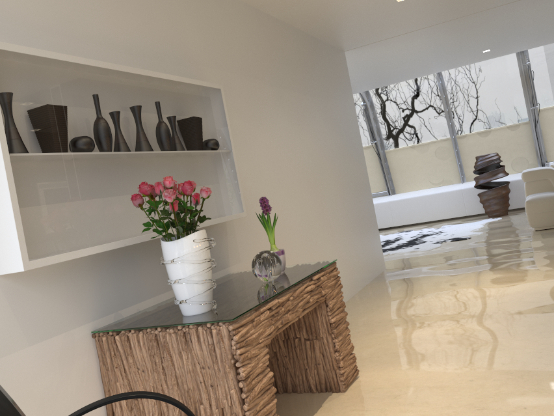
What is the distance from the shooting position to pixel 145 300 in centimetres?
311

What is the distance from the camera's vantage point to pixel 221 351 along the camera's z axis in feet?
7.96

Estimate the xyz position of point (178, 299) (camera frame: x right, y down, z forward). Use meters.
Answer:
(-0.45, 0.42, 2.65)

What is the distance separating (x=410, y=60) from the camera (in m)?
9.09

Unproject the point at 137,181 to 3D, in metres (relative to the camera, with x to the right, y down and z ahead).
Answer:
(-0.72, -0.13, 2.94)

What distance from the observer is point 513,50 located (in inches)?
392

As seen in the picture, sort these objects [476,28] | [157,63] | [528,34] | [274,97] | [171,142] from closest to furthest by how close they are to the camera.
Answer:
[171,142], [157,63], [274,97], [476,28], [528,34]

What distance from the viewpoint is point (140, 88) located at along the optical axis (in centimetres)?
308

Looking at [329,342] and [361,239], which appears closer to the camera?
[329,342]

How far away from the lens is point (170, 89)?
11.0ft

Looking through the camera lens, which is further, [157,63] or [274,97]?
[274,97]

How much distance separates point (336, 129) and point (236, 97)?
2.42m

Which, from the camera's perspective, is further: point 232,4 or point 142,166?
point 232,4

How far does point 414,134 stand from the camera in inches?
495

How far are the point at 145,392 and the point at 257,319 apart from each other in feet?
2.27

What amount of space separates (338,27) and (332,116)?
99cm

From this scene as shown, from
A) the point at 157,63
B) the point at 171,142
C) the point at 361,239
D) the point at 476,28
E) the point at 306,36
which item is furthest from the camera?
the point at 476,28

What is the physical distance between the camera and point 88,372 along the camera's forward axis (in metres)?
2.66

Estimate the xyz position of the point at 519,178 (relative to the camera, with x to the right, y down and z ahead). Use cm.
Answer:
(485, -59, 1163)

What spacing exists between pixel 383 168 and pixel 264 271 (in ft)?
32.7

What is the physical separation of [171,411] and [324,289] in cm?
119

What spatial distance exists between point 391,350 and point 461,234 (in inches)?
237

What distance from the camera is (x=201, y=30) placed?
4.15m
